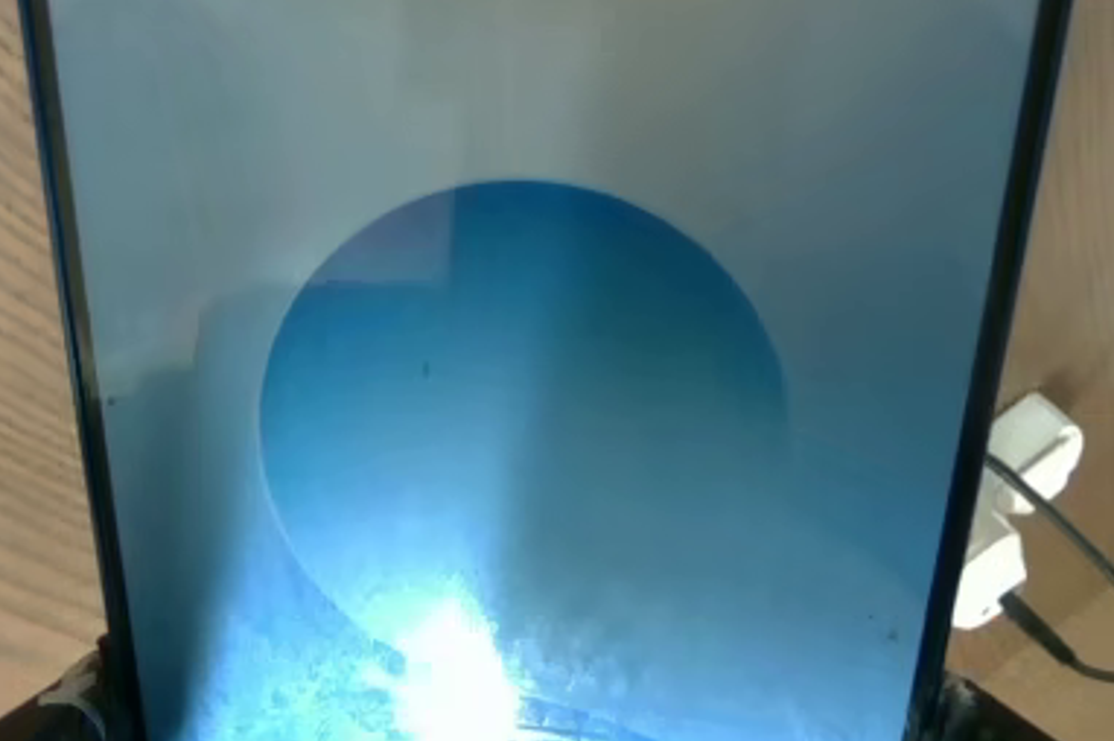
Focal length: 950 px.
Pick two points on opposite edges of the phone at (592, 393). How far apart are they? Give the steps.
Physical size ≈ 7.7 cm
Edges: (77, 393), (992, 393)
Size in the image = 992 − 77 = 915 px
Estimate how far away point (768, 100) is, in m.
0.071
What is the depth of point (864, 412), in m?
0.079
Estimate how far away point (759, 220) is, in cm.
7.4
